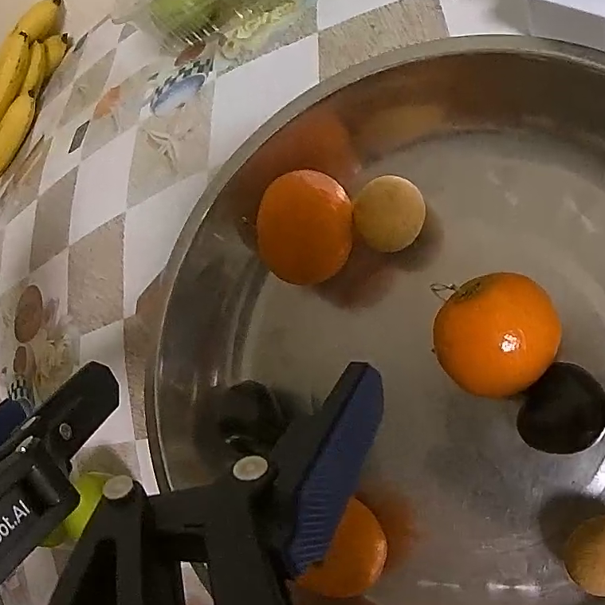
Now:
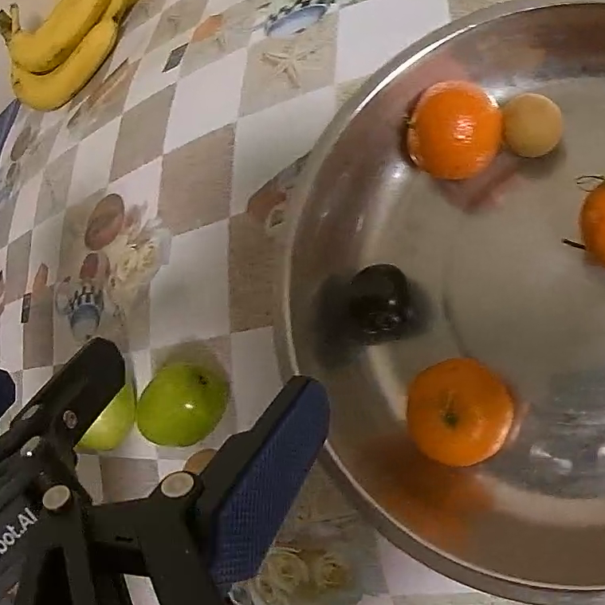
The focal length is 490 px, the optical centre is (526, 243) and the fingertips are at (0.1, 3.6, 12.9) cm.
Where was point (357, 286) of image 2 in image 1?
[223, 406]
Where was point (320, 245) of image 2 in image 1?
[187, 358]
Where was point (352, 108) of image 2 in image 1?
[205, 205]
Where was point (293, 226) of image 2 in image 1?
[158, 339]
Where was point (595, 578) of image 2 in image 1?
out of view
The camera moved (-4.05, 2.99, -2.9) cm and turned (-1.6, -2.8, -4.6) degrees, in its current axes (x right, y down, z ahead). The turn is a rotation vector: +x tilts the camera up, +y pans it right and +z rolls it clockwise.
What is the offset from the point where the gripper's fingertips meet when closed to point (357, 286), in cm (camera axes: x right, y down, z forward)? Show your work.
Same point in image 1: (223, 406)
Lens distortion: too large to triangulate
Depth: about 17.9 cm
Right of the camera: about -6.5 cm
Down from the camera: about 1.6 cm
From the fingertips = (right, down, depth) - fingertips = (-6.5, 1.6, 17.9) - (0.1, 3.6, 12.9) = (-6.6, -2.0, 5.0) cm
Between the fingers? no
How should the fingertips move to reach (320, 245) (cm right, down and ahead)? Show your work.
Same point in image 1: (187, 358)
Lens distortion: too large to triangulate
Depth: about 18.4 cm
Right of the camera: about -8.2 cm
Down from the camera: about 0.1 cm
From the fingertips = (right, down, depth) - fingertips = (-8.2, 0.1, 18.4) - (0.1, 3.6, 12.9) = (-8.3, -3.5, 5.5) cm
Between the fingers? no
